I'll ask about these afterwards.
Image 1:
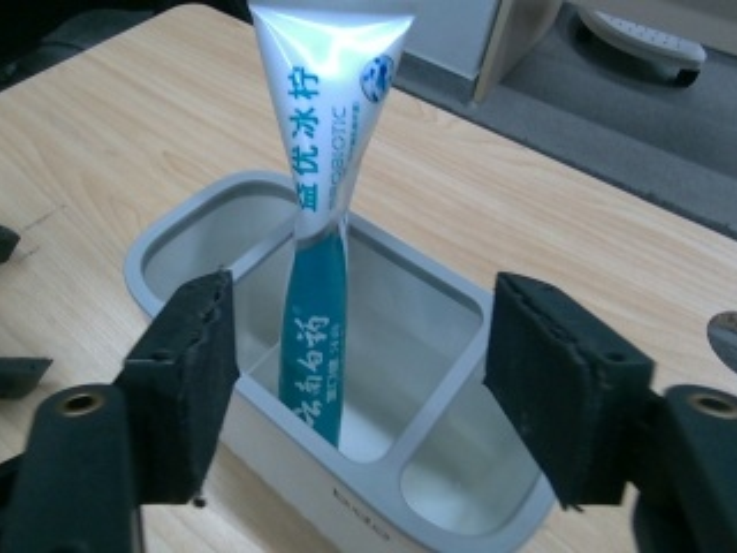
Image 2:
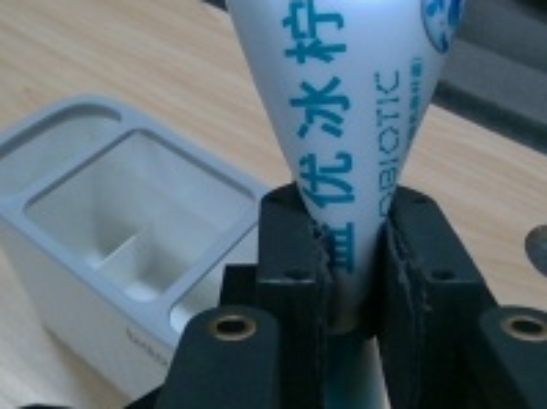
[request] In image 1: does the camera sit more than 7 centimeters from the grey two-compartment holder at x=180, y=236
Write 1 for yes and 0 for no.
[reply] 1
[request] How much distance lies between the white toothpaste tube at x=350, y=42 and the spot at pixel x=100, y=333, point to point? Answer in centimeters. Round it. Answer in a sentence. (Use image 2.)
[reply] distance from the white toothpaste tube at x=350, y=42 to the spot at pixel x=100, y=333 is roughly 21 centimeters
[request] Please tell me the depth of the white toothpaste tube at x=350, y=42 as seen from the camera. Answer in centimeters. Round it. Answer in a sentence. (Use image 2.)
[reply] The scene depth at the white toothpaste tube at x=350, y=42 is 7 centimeters.
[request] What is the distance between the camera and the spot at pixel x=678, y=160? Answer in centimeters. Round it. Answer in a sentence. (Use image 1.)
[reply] In camera coordinates, the spot at pixel x=678, y=160 has a depth of 137 centimeters.
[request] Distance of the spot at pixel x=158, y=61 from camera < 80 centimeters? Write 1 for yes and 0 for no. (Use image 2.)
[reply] 1
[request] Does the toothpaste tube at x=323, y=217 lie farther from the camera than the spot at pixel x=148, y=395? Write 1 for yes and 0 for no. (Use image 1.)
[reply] 1
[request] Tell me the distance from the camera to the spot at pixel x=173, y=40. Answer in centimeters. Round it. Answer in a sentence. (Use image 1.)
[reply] The scene depth at the spot at pixel x=173, y=40 is 44 centimeters.
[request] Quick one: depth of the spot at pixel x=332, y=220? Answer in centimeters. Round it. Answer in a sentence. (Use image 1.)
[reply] The distance between the lens and the spot at pixel x=332, y=220 is 15 centimeters.
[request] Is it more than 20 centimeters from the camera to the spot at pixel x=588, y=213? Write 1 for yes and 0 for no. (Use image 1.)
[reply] 1
